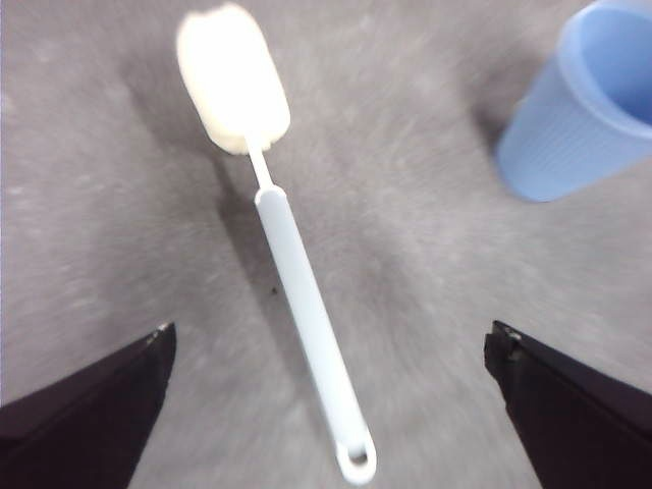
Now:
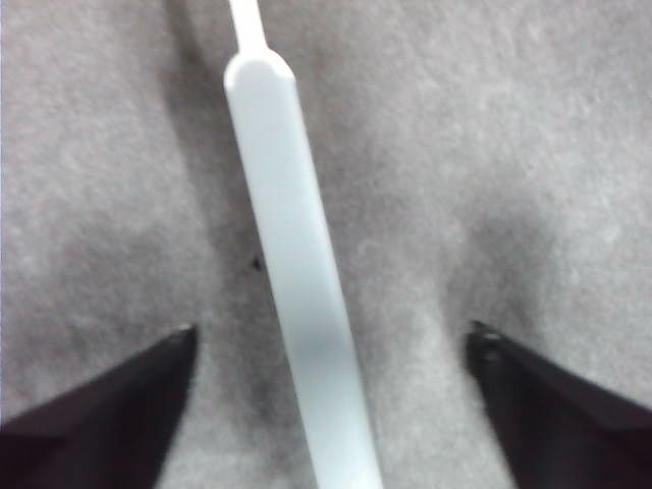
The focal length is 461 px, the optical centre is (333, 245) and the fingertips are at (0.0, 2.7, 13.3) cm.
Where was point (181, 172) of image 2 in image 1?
[231, 248]
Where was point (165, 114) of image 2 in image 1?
[220, 220]
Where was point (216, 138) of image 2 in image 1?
[248, 228]
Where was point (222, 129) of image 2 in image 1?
[251, 224]
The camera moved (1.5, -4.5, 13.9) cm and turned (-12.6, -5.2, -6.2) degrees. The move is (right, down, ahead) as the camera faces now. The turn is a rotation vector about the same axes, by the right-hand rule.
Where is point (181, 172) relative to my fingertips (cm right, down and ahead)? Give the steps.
Match in image 1: (231, 248)
Lens distortion: small
Corrected for the turn = (231, 248) rotated by (12.6, 5.2, 6.2) degrees = (278, 137)
Disparity in x = 278 − 181 = 97 px
Pixels from centre = 278 − 333 = -55 px
Depth = (focal length × move right − pixels from centre × move ahead) ÷ disparity = (461 × 1.5 − (-55) × 13.9) ÷ 97 = (691.5 − (-764.5)) ÷ 97 = 1456 ÷ 97 = 15.0 cm
Right of the camera = (x − centre x) × depth ÷ focal length = (181 − 333) × 15.0 ÷ 461 = -4.9 cm
Down from the camera = (y − centre y) × depth ÷ focal length = (172 − 245) × 15.0 ÷ 461 = -2.4 cm
Offset = (right, down, depth) − fingertips = (-4.9, -2.4, 15.0) − (0.0, 2.7, 13.3) = (-4.9, -5.1, 1.7) cm
Would closing now pinch that exact spot? no
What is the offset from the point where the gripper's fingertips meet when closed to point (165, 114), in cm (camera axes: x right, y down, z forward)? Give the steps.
Match in image 1: (220, 220)
Lens distortion: small
Corrected for the turn = (220, 220) rotated by (12.6, 5.2, 6.2) degrees = (269, 107)
Disparity in x = 269 − 165 = 104 px
Pixels from centre = 269 − 333 = -64 px
Depth = (focal length × move right − pixels from centre × move ahead) ÷ disparity = (461 × 1.5 − (-64) × 13.9) ÷ 104 = (691.5 − (-889.6)) ÷ 104 = 1581.1 ÷ 104 = 15.2 cm
Right of the camera = (x − centre x) × depth ÷ focal length = (165 − 333) × 15.2 ÷ 461 = -5.5 cm
Down from the camera = (y − centre y) × depth ÷ focal length = (114 − 245) × 15.2 ÷ 461 = -4.3 cm
Offset = (right, down, depth) − fingertips = (-5.5, -4.3, 15.2) − (0.0, 2.7, 13.3) = (-5.5, -7.0, 1.9) cm
Would closing now pinch that exact spot? no
